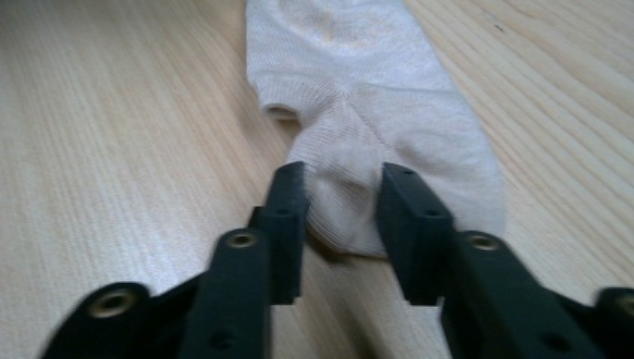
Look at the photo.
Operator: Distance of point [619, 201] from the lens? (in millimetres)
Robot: Around 114 millimetres
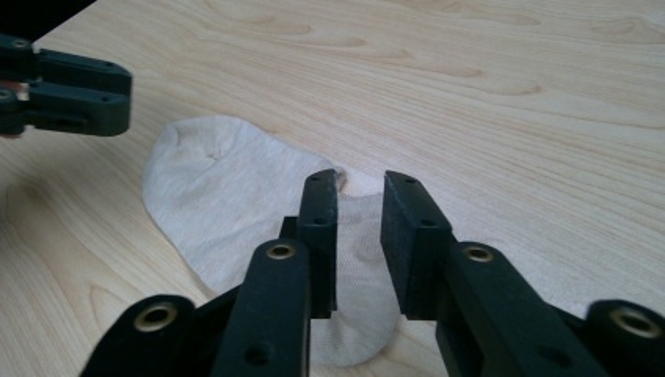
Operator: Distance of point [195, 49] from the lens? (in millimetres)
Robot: Around 283 millimetres
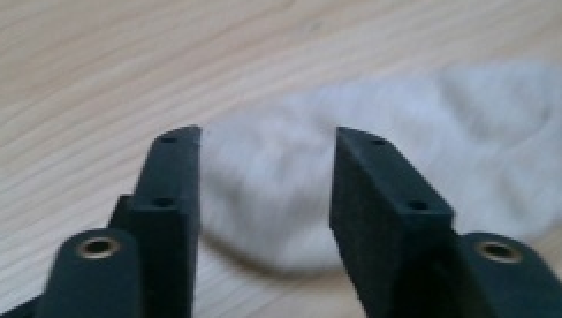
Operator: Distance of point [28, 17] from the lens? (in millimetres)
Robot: Around 221 millimetres
